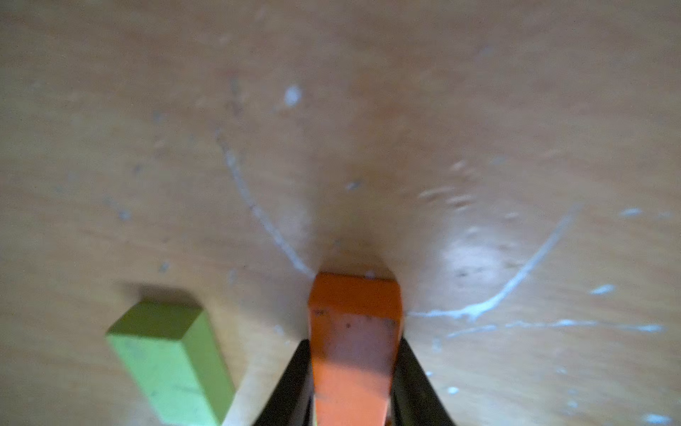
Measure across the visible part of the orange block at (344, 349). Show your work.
Real size ≈ 2.8 cm
Opposite edges: (311, 349), (397, 349)
Size in the image = 397 - 311 = 86 px
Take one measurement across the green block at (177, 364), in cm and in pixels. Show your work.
Real size ≈ 3.8 cm
Opposite edges: (141, 389), (214, 340)
Size in the image = √((214 - 141)² + (389 - 340)²) = 88 px
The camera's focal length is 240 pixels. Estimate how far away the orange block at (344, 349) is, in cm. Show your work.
Distance = focal length · real size / size in the image = 240 · 2.8 / 86 = 7.8 cm
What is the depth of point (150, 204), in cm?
7.7
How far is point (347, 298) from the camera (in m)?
0.08
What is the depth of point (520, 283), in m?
0.08
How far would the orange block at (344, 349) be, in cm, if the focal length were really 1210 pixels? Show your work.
Distance = focal length · real size / size in the image = 1210 · 2.8 / 86 = 39.4 cm
